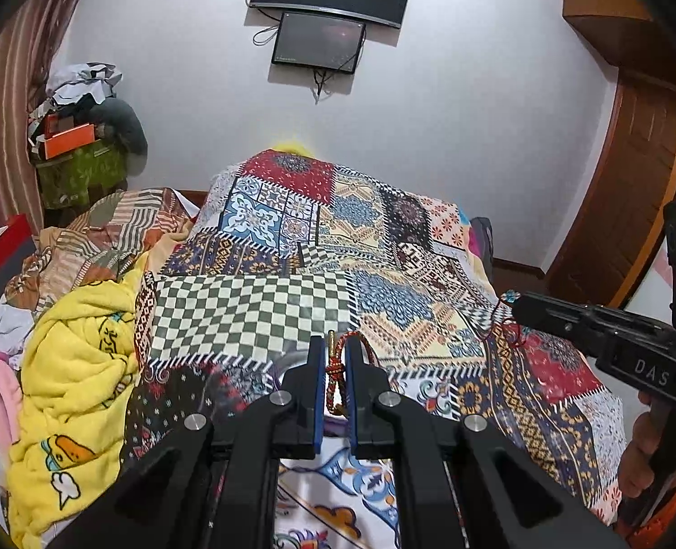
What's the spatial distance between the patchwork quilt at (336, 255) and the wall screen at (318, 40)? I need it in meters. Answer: 1.134 m
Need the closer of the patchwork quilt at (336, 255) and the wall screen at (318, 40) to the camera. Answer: The patchwork quilt
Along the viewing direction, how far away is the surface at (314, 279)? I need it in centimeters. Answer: 35.4 cm
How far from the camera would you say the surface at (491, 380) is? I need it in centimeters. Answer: 29.8 cm
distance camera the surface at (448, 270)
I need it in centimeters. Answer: 67.0 cm
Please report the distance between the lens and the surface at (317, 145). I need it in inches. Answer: 52.6 in
